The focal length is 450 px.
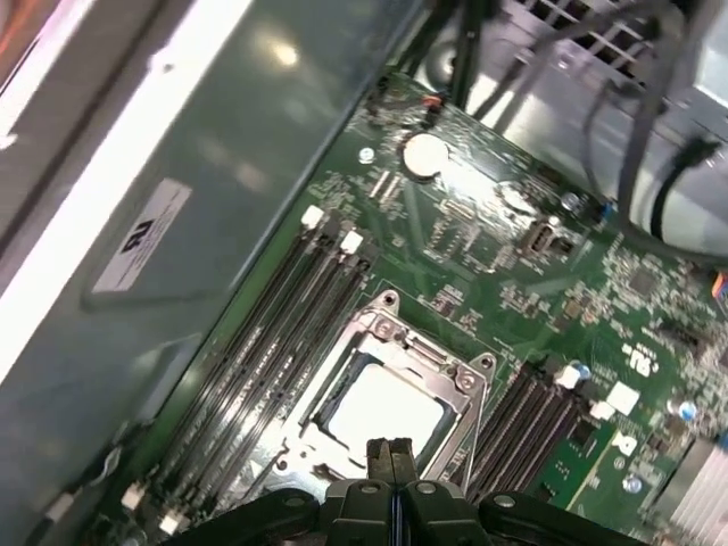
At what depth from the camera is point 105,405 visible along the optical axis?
0.502 feet

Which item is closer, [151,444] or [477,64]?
[151,444]

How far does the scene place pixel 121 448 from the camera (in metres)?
0.201

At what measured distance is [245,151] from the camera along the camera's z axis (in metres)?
0.133

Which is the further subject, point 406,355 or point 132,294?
point 406,355

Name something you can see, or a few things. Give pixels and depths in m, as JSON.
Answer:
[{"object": "cpu", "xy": [387, 410], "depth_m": 0.209}]

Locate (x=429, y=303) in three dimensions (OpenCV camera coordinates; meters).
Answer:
(0.032, 0.012, 0.218)

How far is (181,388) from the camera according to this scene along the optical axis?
0.703 feet

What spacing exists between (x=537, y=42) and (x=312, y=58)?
15.1 cm

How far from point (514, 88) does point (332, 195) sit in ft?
0.370

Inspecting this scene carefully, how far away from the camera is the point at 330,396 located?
21.2cm

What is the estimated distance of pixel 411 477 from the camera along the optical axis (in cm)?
12.2

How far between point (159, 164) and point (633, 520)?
26.0cm

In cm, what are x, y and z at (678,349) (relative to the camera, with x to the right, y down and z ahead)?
(15.6, 3.5, 22.0)

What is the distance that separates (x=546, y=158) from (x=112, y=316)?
0.693ft

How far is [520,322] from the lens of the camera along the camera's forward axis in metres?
0.219

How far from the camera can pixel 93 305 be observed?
102 mm

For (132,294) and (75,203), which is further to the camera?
(132,294)
